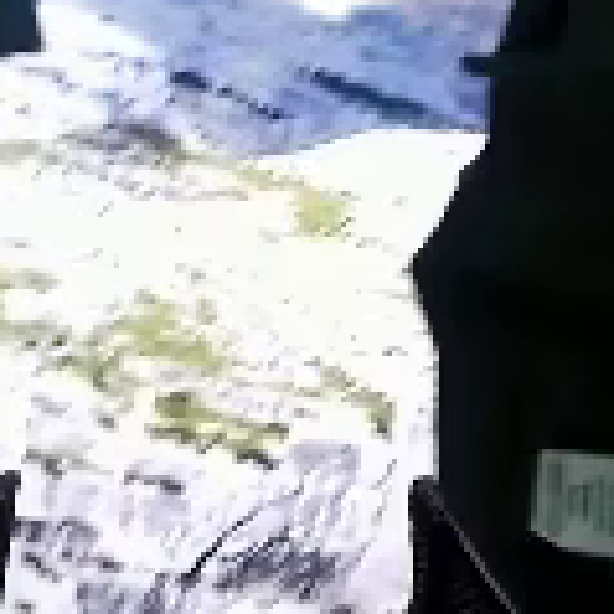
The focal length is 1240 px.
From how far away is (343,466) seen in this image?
1.255 ft

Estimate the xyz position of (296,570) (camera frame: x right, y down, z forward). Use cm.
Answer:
(-0.3, 8.2, 38.6)

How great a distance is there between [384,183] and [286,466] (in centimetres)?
9.1

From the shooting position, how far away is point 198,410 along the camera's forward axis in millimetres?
375

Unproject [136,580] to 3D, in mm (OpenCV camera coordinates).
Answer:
(-52, 85, 380)

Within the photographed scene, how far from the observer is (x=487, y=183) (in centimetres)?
37.7

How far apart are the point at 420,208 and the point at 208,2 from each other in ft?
0.288

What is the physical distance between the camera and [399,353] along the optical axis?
1.249 feet

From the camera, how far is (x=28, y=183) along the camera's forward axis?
0.359m

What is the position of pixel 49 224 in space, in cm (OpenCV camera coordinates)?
(-7.6, -2.4, 36.1)

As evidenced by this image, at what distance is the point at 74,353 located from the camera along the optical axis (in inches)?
14.45

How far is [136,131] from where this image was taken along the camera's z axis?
14.25 inches

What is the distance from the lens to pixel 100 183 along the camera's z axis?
362 millimetres

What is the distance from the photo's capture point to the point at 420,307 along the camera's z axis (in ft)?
1.250

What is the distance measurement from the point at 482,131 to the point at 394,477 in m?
0.108

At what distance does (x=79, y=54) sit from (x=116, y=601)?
167 mm

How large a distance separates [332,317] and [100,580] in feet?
0.354

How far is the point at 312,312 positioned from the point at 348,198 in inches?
1.41
